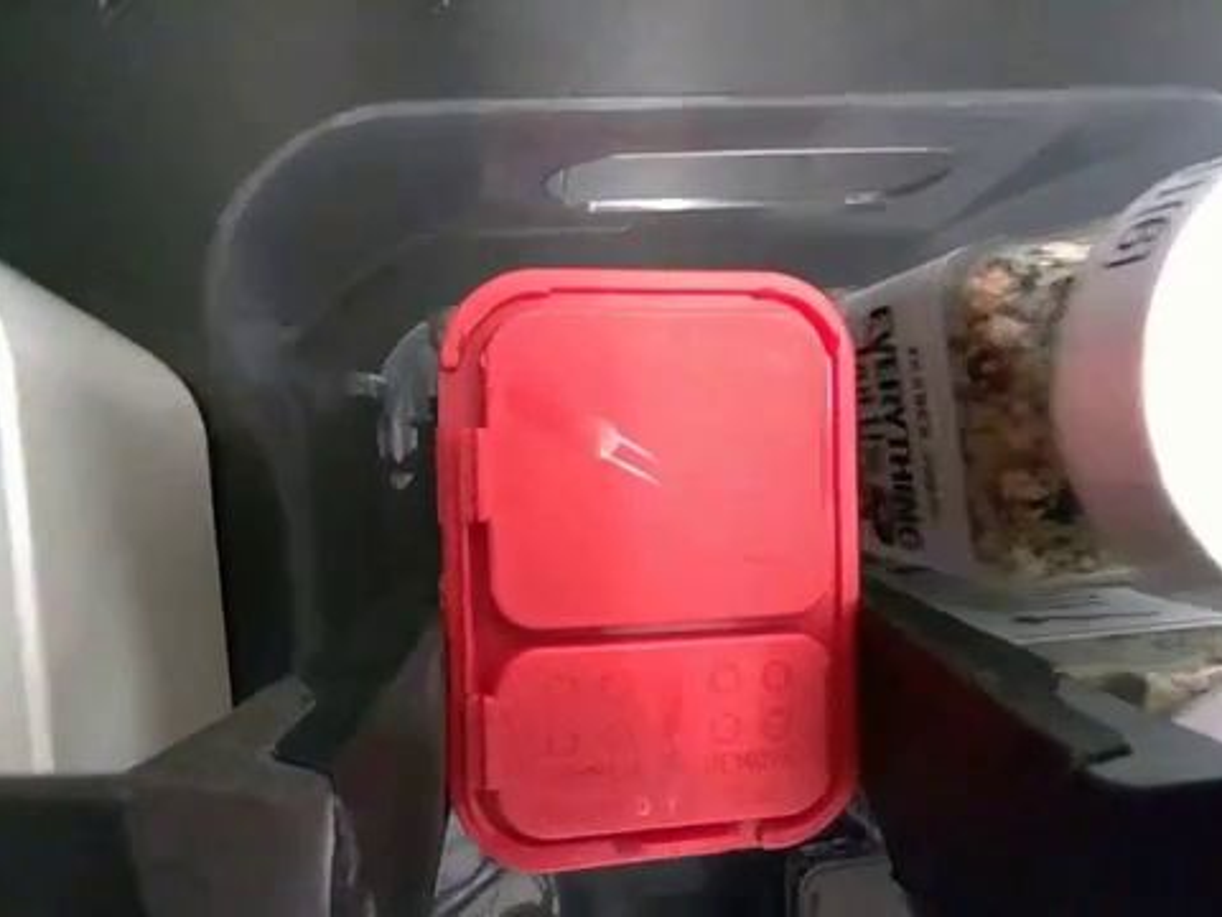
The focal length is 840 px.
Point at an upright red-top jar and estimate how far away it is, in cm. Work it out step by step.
Location: (647, 551)
Endpoints: (647, 273), (647, 859)
Span in pixels = 859 - 273 = 586 px
Real span ≈ 6.1 cm
Depth = focal length · real span / span in pixels = 840 · 6.1 / 586 = 8.7 cm
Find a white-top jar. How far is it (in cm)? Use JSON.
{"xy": [1134, 406], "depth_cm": 7.0}
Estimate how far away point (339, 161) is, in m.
0.175
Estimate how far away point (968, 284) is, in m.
0.096
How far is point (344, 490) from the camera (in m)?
0.176
